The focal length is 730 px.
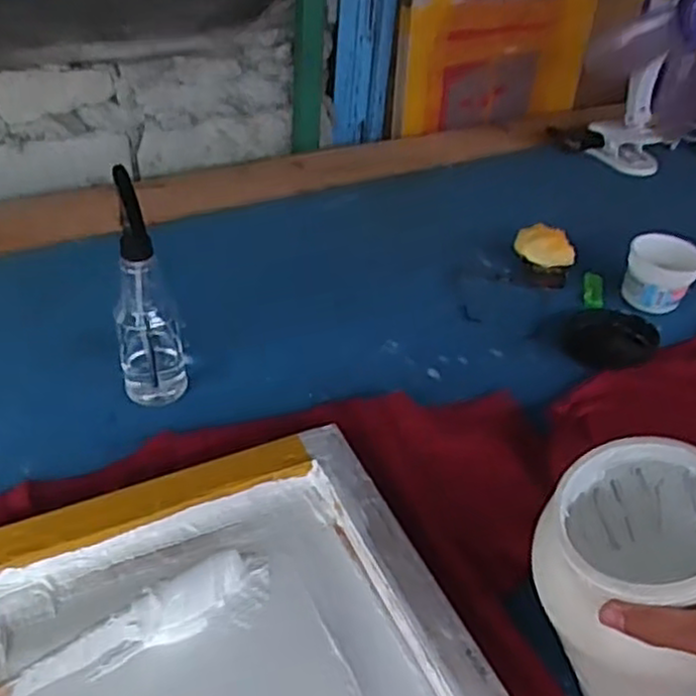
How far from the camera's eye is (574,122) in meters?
1.388

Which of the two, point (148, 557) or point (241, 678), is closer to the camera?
point (241, 678)

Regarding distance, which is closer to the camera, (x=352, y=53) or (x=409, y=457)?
(x=409, y=457)

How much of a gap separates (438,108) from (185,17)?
1.679ft

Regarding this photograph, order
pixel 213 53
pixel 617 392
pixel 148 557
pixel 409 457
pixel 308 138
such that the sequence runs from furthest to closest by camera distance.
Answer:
1. pixel 308 138
2. pixel 213 53
3. pixel 617 392
4. pixel 409 457
5. pixel 148 557

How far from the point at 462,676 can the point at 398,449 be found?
24.9cm

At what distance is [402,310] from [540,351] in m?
0.192

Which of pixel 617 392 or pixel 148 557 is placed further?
pixel 617 392

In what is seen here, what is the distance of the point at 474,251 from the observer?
1.084m

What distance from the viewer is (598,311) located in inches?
38.03

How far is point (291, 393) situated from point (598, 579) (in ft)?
1.606

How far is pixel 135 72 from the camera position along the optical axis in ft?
4.085

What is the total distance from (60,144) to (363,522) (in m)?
0.922

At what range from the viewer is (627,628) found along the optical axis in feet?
1.328

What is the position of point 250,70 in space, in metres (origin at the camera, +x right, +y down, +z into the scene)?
(-0.177, -0.503, 1.346)

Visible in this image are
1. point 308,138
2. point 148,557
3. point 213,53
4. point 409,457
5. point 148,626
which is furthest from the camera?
point 308,138

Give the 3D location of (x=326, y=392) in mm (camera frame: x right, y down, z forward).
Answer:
(-25, 53, 857)

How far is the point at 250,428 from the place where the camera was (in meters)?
0.765

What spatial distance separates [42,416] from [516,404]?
52.6 centimetres

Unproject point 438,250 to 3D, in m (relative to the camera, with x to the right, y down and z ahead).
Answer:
(0.132, -0.142, 1.087)

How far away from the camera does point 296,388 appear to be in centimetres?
86.2

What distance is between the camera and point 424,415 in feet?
2.622

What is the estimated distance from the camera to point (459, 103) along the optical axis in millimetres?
1487
